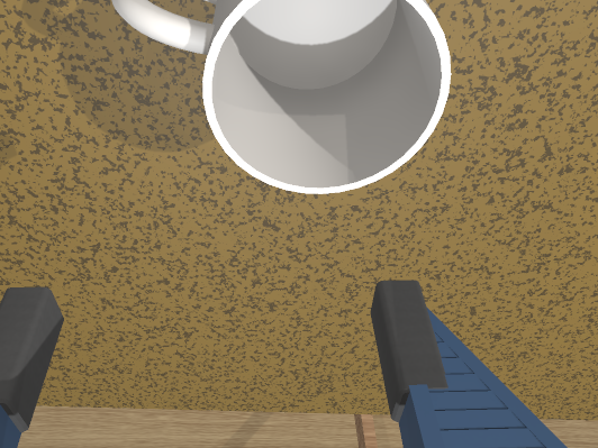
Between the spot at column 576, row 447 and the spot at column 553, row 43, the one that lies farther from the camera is the spot at column 576, row 447.
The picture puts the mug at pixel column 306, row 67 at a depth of 255 mm.
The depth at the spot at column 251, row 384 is 448 mm.
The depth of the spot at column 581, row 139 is 296 mm.
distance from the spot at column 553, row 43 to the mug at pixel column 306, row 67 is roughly 119 mm
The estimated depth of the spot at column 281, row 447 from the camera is 2217 mm.
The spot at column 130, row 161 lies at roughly 290 mm from the camera.
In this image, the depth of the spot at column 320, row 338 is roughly 408 mm.
